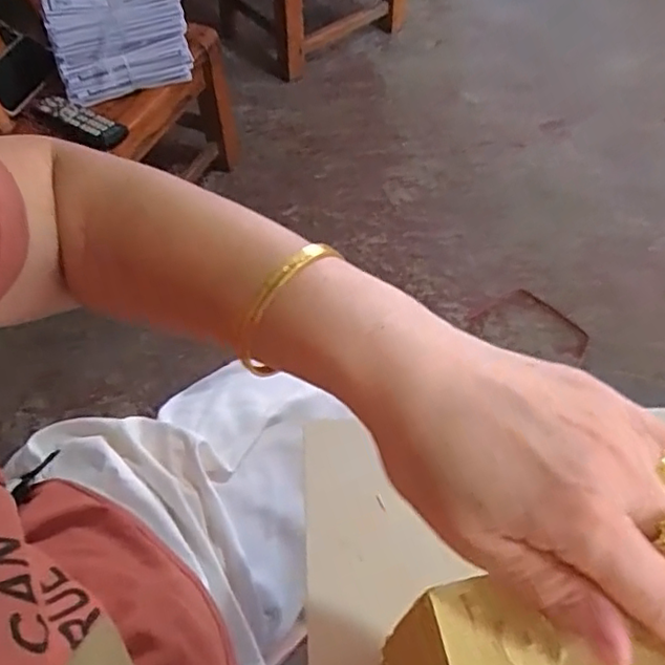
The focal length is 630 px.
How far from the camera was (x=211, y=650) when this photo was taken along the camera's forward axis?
0.41 m

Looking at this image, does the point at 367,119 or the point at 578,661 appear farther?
the point at 367,119

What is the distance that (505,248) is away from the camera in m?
1.27

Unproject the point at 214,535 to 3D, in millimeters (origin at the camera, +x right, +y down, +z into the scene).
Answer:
(-96, 162, 523)

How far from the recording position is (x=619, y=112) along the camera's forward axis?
59.46 inches

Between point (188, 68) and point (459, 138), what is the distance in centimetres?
69.3

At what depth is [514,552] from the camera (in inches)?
8.42

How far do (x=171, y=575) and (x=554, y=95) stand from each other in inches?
58.68

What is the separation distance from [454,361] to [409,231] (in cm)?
111.6

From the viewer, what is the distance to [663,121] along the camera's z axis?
4.821 ft

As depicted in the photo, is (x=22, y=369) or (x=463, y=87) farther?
(x=463, y=87)

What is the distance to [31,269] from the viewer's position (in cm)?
31.6

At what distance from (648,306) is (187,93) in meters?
0.95

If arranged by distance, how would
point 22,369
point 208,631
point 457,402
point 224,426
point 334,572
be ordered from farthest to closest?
point 22,369, point 224,426, point 208,631, point 334,572, point 457,402

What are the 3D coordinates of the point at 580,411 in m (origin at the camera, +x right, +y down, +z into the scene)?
(0.083, 0.026, 0.217)

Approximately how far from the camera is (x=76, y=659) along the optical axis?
1.029ft

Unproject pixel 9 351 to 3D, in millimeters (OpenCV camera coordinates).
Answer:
(-538, 31, 1046)

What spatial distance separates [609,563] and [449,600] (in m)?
0.06

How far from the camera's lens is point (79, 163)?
1.013ft

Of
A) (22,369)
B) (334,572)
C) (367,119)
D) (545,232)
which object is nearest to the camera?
(334,572)

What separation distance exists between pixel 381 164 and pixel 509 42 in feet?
1.91

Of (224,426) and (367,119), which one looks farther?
(367,119)

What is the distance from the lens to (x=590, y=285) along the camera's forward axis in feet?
4.13
